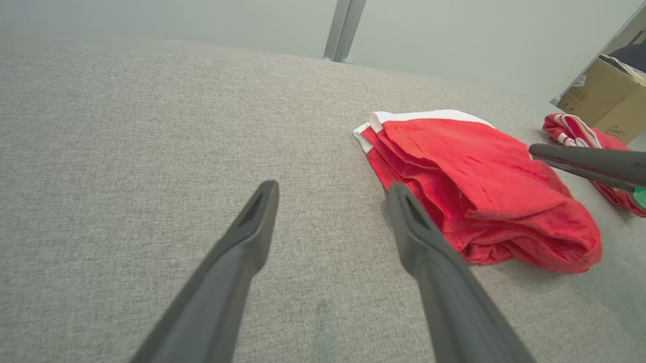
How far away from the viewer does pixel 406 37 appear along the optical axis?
70.1 centimetres

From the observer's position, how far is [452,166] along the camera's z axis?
21.3 centimetres

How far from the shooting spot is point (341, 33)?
25.68 inches

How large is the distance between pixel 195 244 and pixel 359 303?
0.335 feet

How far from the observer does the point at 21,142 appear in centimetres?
16.6

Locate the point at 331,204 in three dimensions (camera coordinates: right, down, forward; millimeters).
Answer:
(6, 17, 204)

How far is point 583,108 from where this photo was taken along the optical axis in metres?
1.020

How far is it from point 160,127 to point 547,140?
48.1 centimetres

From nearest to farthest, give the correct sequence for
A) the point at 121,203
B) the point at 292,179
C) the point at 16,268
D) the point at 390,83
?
the point at 16,268, the point at 121,203, the point at 292,179, the point at 390,83

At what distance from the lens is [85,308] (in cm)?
12.4

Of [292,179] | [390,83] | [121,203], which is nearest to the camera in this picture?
[121,203]

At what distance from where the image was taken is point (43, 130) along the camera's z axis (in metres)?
0.176

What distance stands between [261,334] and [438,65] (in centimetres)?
85.2

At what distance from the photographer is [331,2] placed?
23.23 inches

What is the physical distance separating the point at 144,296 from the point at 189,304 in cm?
9.8

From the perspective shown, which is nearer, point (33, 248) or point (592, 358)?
point (33, 248)

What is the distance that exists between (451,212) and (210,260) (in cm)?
18.1

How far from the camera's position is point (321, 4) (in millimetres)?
587

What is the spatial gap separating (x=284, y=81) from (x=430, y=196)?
0.196 meters

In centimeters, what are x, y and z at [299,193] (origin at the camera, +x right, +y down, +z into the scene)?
(-1.8, 0.9, 20.1)

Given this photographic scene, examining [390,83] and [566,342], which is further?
[390,83]

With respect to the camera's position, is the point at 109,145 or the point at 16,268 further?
the point at 109,145

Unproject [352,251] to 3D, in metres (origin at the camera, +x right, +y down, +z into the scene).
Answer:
(0.019, 0.047, 0.185)
